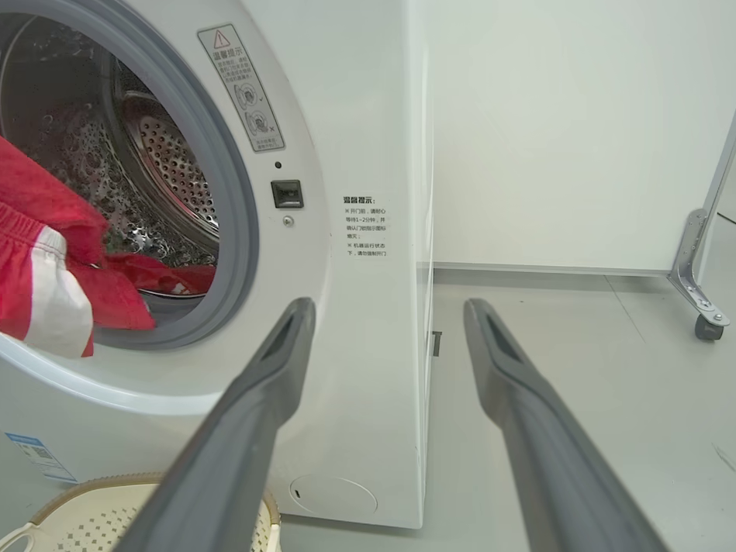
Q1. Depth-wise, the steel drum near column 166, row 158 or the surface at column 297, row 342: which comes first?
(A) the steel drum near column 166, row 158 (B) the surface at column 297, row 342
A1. (B) the surface at column 297, row 342

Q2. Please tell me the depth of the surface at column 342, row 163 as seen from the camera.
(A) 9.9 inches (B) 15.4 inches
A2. (A) 9.9 inches

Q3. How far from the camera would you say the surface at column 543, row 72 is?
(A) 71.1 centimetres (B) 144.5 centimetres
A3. (A) 71.1 centimetres

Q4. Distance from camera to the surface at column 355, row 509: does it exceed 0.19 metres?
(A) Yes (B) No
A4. (A) Yes

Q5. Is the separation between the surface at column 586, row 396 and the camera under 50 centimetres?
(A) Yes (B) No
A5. (B) No

